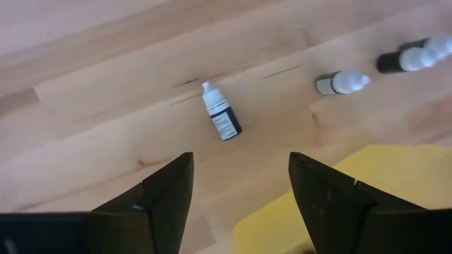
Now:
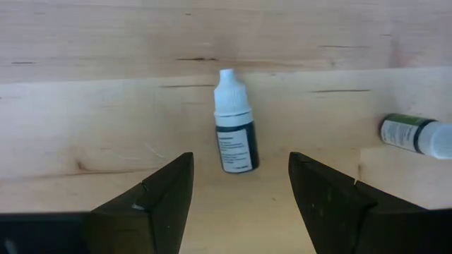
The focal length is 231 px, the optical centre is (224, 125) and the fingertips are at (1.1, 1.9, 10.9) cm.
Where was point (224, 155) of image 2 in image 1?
[219, 131]
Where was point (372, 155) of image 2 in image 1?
[319, 106]
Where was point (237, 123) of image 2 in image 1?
[220, 109]
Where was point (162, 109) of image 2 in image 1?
[176, 116]
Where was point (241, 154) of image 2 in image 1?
[228, 126]
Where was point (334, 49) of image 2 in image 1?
[268, 49]
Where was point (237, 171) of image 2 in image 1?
[229, 137]
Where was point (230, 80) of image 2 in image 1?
[209, 87]
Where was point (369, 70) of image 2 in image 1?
[295, 54]
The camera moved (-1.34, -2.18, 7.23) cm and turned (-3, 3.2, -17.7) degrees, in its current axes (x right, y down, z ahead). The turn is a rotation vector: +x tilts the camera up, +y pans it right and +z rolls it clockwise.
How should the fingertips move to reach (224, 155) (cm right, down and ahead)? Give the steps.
Match in image 1: (219, 131)
Lens distortion: small
Without the rotation = (219, 131) rotated by (3, -3.2, 17.7) degrees = (207, 115)
Shift in y = 115 − 155 = -40 px
Pixels from centre = 115 − 125 = -10 px
Depth = (focal length × move down − pixels from centre × move ahead) ÷ shift = (231 × (-2.18) − (-10) × 7.23) ÷ (-40) = (-503.58 − (-72.3)) ÷ (-40) = -431.28 ÷ (-40) = 10.8 cm
Right of the camera = (x − centre x) × depth ÷ focal length = (224 − 224) × 10.8 ÷ 231 = 0.0 cm
Down from the camera = (y − centre y) × depth ÷ focal length = (155 − 125) × 10.8 ÷ 231 = 1.4 cm
Offset = (right, down, depth) − fingertips = (0.0, 1.4, 10.8) − (1.1, 1.9, 10.9) = (-1.1, -0.5, -0.1) cm
Would the fingertips close on that exact spot? yes
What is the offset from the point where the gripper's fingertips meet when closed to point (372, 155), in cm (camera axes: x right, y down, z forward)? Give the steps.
Match in image 1: (319, 106)
Lens distortion: small
Without the rotation = (319, 106) rotated by (3, -3.2, 17.7) degrees = (308, 122)
Shift in x = 308 − 372 = -64 px
Pixels from centre = 308 − 224 = 84 px
Depth = (focal length × move right − pixels from centre × move ahead) ÷ shift = (231 × (-1.34) − 84 × 7.23) ÷ (-64) = (-309.54 − 607.32) ÷ (-64) = -916.86 ÷ (-64) = 14.3 cm
Right of the camera = (x − centre x) × depth ÷ focal length = (372 − 224) × 14.3 ÷ 231 = 9.2 cm
Down from the camera = (y − centre y) × depth ÷ focal length = (155 − 125) × 14.3 ÷ 231 = 1.9 cm
Offset = (right, down, depth) − fingertips = (9.2, 1.9, 14.3) − (1.1, 1.9, 10.9) = (8.1, 0.0, 3.4) cm
Would the fingertips close on that exact spot? no
